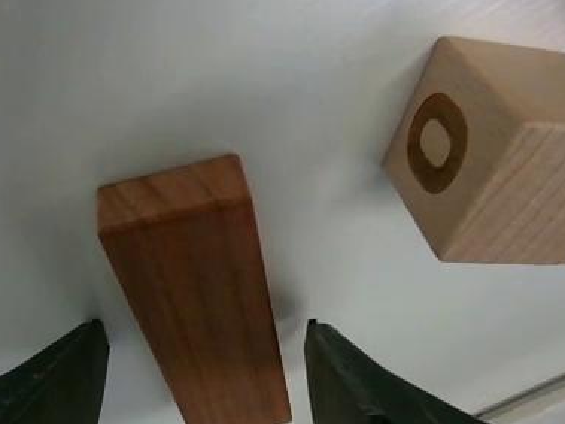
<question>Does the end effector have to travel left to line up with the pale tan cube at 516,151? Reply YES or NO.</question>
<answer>NO</answer>
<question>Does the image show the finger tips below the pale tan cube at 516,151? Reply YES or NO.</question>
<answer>YES</answer>
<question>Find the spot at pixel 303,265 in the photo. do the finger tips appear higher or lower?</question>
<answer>lower</answer>
